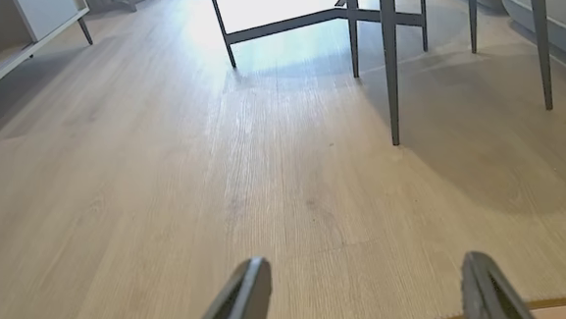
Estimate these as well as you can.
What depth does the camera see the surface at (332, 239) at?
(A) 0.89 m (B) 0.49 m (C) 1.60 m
A
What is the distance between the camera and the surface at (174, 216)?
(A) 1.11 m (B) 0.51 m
A
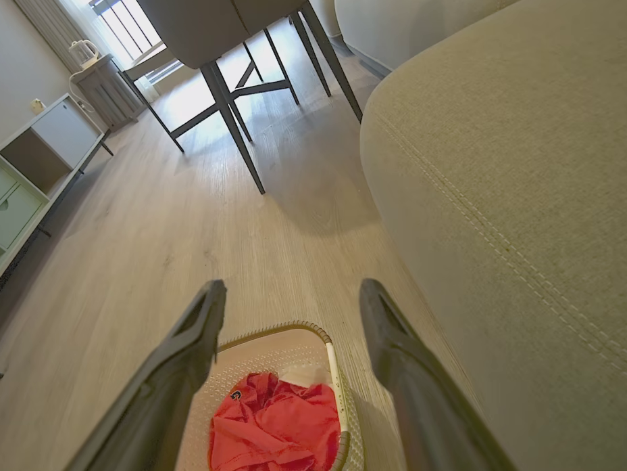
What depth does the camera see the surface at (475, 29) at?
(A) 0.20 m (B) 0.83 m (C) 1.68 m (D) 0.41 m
D
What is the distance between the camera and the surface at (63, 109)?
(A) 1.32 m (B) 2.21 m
B
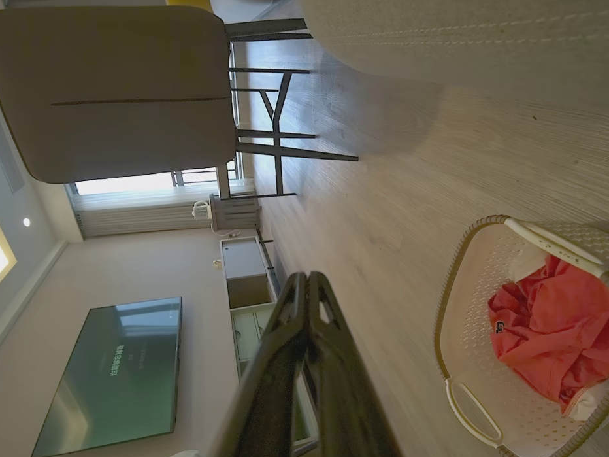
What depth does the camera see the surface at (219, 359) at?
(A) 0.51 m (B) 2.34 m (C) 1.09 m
B
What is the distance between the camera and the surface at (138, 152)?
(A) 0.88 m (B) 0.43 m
A
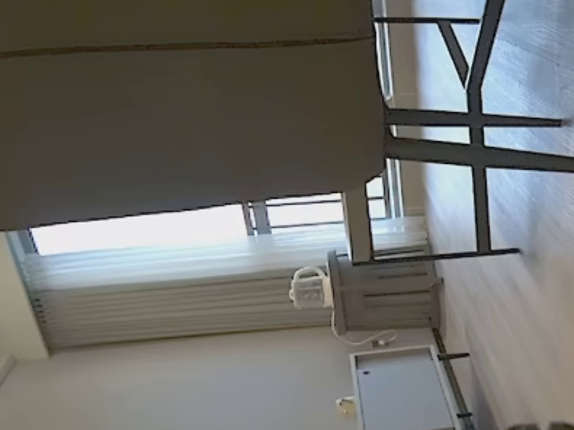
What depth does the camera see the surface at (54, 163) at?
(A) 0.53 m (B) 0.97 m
B
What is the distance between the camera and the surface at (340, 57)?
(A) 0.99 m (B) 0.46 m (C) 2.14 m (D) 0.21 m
A
